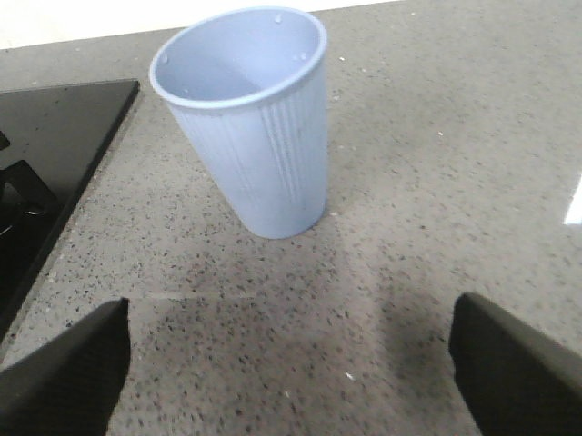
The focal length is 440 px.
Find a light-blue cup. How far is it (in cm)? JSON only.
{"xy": [239, 77], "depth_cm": 25.1}
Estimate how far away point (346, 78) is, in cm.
36.2
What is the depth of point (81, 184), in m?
0.321
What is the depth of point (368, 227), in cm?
25.9
